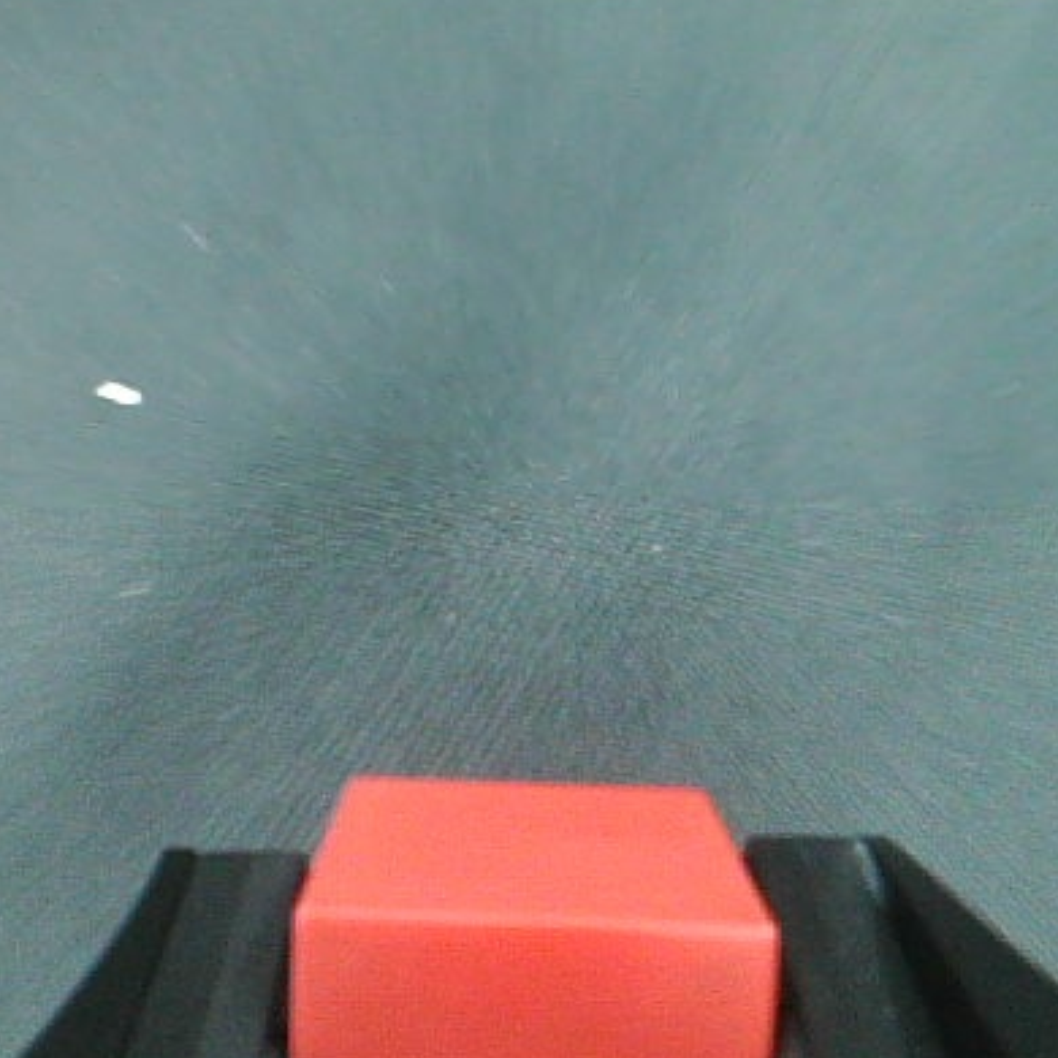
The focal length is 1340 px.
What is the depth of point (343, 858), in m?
0.100
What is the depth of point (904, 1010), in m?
0.090
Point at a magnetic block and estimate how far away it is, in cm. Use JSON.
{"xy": [538, 967], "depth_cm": 9.1}
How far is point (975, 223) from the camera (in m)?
0.277
